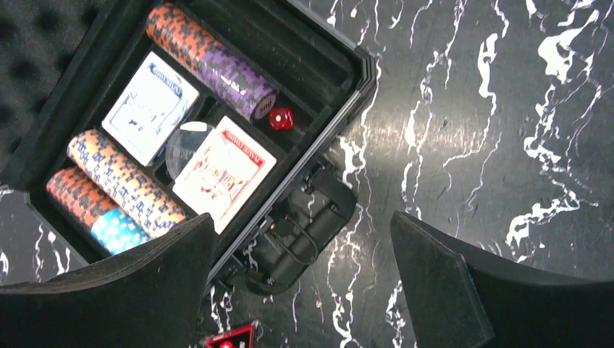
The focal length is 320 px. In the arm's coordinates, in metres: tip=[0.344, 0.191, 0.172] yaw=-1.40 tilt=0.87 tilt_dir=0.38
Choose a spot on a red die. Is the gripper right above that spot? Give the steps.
Red die: at (280, 115)
Where the gripper would land: (339, 194)
Offset right in the image ≈ -0.052 m
Offset up in the image ≈ 0.071 m
Image right, in the arm's axes = (cos(yaw), sin(yaw)) = (cos(-1.40), sin(-1.40)) = (0.170, -0.985)
Image up, in the arm's axes = (-sin(yaw), cos(yaw)) = (0.985, 0.170)
Move = offset right × image right + offset up × image up = -0.052 × (0.170, -0.985) + 0.071 × (0.985, 0.170) = (0.061, 0.063) m
New position = tip + move = (0.344, 0.191) + (0.061, 0.063) = (0.405, 0.254) m
Length of the move = √(0.061² + 0.063²) = 0.088 m
Lined up (within 0.02 m)? 0.088 ≥ 0.02, so no
